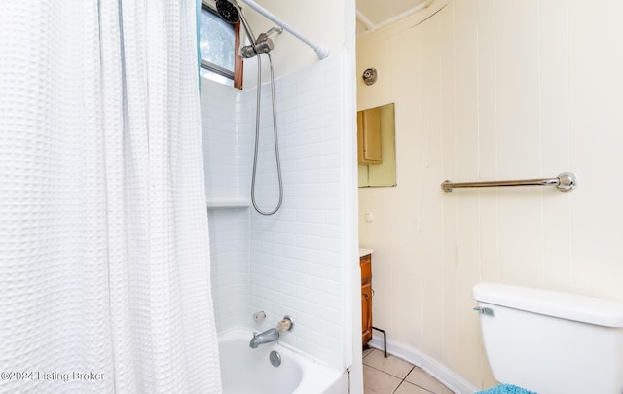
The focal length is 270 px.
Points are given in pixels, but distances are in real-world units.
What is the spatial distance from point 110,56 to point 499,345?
1594 millimetres

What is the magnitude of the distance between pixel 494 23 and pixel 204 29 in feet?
4.88

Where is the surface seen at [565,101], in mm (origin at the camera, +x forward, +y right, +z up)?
(1104, 1031, 388)

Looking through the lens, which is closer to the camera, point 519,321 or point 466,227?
point 519,321

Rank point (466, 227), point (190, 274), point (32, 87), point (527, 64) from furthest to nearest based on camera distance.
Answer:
point (466, 227) → point (527, 64) → point (190, 274) → point (32, 87)

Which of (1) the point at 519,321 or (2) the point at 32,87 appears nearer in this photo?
(2) the point at 32,87

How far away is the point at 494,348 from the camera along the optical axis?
1102 millimetres

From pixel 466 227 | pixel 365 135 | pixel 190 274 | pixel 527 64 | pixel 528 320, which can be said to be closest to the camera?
pixel 190 274

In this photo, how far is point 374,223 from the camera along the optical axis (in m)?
2.04

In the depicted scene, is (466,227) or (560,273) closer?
(560,273)

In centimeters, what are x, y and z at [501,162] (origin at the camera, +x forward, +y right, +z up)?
(133, 93, 17)

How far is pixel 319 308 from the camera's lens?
3.93 feet

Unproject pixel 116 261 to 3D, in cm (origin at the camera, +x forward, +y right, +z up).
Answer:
(62, -45, -15)

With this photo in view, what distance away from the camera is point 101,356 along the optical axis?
600mm

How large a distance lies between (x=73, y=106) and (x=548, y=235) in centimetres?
168

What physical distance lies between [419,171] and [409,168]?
7 centimetres

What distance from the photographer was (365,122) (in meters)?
2.02

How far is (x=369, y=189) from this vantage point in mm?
2064

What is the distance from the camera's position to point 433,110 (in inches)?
66.6

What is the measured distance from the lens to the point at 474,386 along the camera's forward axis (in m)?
1.41

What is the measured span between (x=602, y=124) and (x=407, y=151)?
948 mm

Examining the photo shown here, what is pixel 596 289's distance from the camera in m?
1.02

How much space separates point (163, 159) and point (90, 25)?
0.33 meters
